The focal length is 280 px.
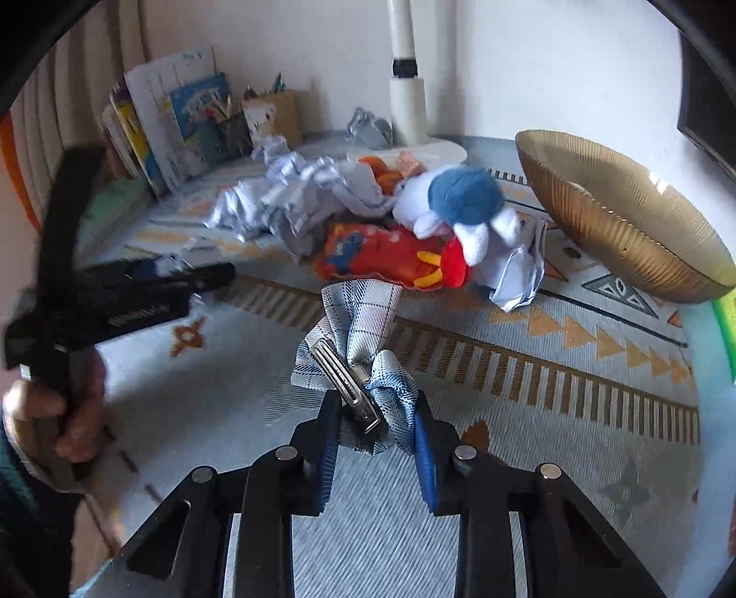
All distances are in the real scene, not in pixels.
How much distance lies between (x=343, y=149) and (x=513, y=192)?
268 mm

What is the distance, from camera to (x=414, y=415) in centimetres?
10.0

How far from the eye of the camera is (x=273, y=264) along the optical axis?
0.712 feet

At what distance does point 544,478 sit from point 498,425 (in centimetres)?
6.6

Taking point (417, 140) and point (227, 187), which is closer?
point (417, 140)

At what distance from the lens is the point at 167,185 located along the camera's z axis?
0.404m

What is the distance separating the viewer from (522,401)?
0.130m

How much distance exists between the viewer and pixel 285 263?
0.706ft

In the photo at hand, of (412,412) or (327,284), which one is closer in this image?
(412,412)

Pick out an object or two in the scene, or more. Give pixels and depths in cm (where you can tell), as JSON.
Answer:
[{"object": "gold ribbed bowl", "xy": [617, 215]}, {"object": "blue plaid bow hair clip", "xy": [354, 349], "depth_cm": 11.8}, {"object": "orange snack packet", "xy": [381, 253], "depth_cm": 17.6}]

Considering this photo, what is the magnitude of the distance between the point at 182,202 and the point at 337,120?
0.303m

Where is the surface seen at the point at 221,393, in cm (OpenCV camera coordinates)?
(-8.9, 4.0, 14.9)

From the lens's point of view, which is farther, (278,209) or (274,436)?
(278,209)

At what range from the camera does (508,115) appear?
28.9cm

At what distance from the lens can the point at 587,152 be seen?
0.747 ft

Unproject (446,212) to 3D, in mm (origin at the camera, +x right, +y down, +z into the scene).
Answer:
(35, -54, 124)

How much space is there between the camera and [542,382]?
13.4 centimetres

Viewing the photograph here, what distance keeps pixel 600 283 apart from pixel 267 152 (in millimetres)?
448
